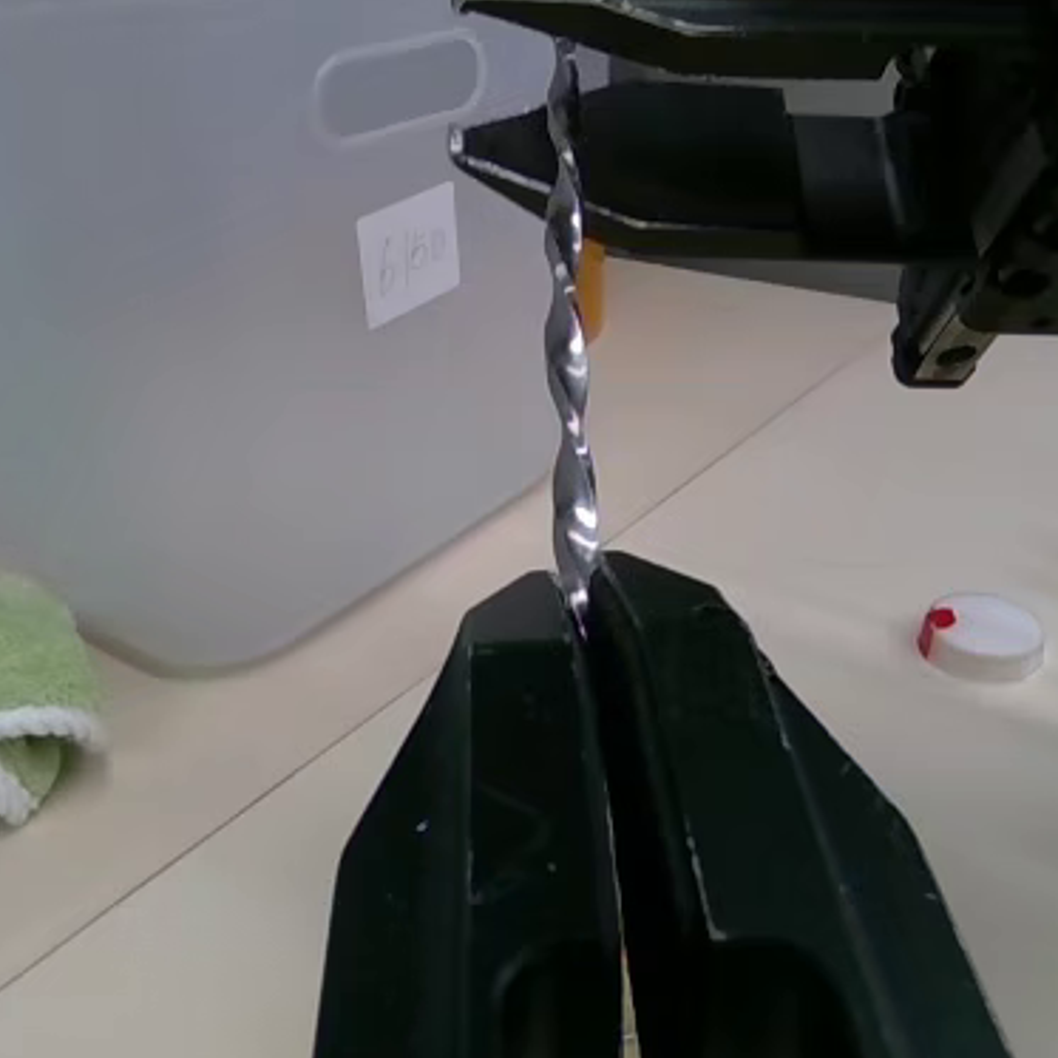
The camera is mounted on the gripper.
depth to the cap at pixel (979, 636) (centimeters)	37.5
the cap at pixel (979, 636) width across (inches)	1.5
